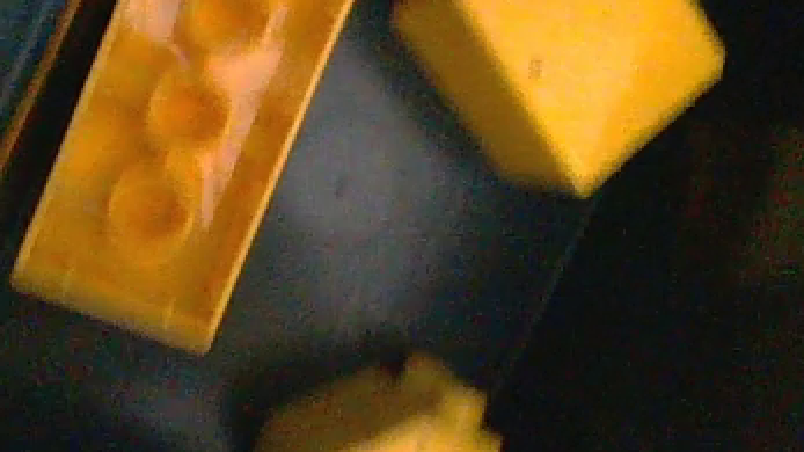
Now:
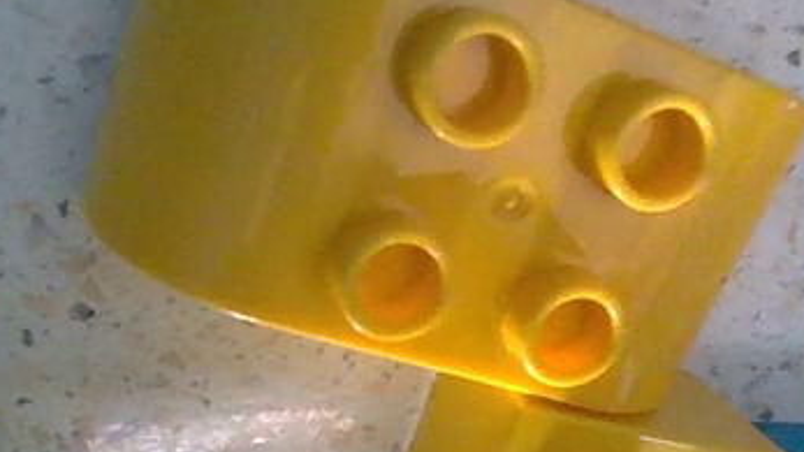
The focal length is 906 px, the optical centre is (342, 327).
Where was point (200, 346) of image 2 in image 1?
out of view
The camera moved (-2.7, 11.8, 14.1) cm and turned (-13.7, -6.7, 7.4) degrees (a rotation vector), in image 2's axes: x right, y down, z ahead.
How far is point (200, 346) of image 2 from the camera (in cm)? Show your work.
In image 1: out of view, so can't triangulate
Depth by eye ≈ 9.3 cm
